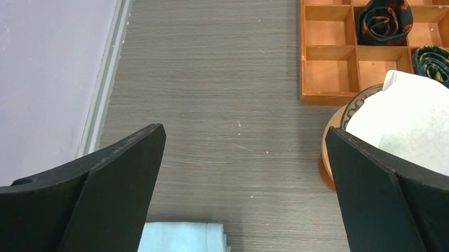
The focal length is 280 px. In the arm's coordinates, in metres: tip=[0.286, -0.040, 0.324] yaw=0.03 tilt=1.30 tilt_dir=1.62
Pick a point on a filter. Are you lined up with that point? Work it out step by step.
Filter: at (419, 124)
Going straight down, the gripper lands at: (258, 193)
Offset right in the image ~ 0.146 m
Offset up in the image ~ 0.034 m
Image right, in the arm's axes = (cos(yaw), sin(yaw)) = (cos(0.03), sin(0.03)) = (1.000, 0.030)
Image up, in the arm's axes = (-sin(yaw), cos(yaw)) = (-0.030, 1.000)
Move = offset right * image right + offset up * image up = 0.146 * (1.000, 0.030) + 0.034 * (-0.030, 1.000) = (0.145, 0.038) m
Target = tip + move = (0.286, -0.040) + (0.145, 0.038) = (0.431, -0.002) m
Distance to move = sqrt(0.145**2 + 0.038**2) = 0.150 m
Lined up (within 0.02 m)? 0.150 >= 0.02, so no
